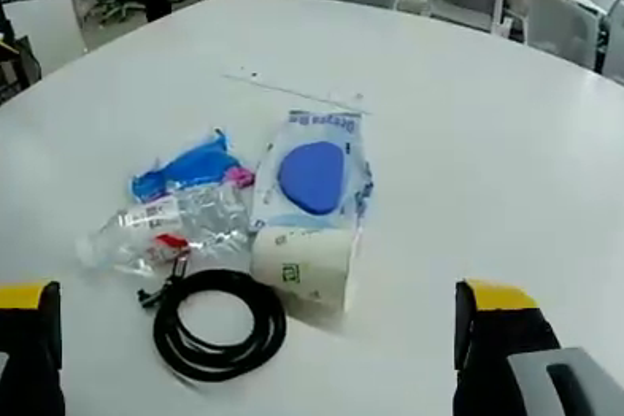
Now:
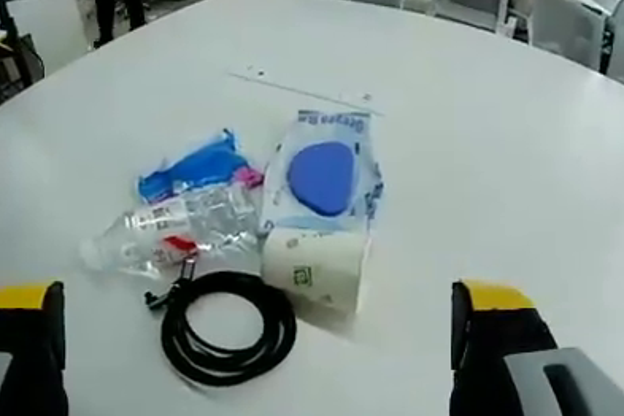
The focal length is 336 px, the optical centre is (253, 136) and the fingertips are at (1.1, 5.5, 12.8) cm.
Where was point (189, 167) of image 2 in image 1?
[182, 167]
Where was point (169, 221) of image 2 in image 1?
[161, 220]
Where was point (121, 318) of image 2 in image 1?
[115, 315]
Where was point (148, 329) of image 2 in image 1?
[141, 326]
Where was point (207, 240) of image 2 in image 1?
[198, 238]
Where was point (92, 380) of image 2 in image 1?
[88, 377]
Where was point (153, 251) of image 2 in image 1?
[146, 249]
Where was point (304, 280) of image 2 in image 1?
[292, 277]
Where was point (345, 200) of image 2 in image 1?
[335, 199]
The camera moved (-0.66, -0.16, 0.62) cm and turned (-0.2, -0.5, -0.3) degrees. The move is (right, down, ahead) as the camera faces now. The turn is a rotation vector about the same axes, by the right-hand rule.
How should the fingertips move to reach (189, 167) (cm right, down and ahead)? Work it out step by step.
In image 1: (182, 167)
Lens distortion: small
Corrected for the turn = (182, 167) rotated by (0.2, 0.5, 0.3) degrees = (185, 165)
Disparity in x = 185 - 189 = -4 px, too small to triangulate
Depth ~ 38.2 cm
Right of the camera = (x - centre x) * depth / focal length = (189 - 253) * 38.2 / 336 = -7.3 cm
Down from the camera = (y - centre y) * depth / focal length = (167 - 136) * 38.2 / 336 = 3.5 cm
From the fingertips = (right, down, depth) - fingertips = (-7.3, 3.5, 38.2) - (1.1, 5.5, 12.8) = (-8.4, -2.0, 25.4) cm
Between the fingers? no
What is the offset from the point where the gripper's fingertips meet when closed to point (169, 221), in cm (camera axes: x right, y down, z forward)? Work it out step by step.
In image 1: (161, 220)
Lens distortion: small
Corrected for the turn = (161, 220) rotated by (0.2, 0.5, 0.3) degrees = (164, 218)
Disparity in x = 164 - 169 = -5 px, too small to triangulate
Depth ~ 29.5 cm
Right of the camera ~ -7.7 cm
Down from the camera ~ 7.9 cm
From the fingertips = (right, down, depth) - fingertips = (-7.7, 7.9, 29.5) - (1.1, 5.5, 12.8) = (-8.8, 2.4, 16.7) cm
Between the fingers? no
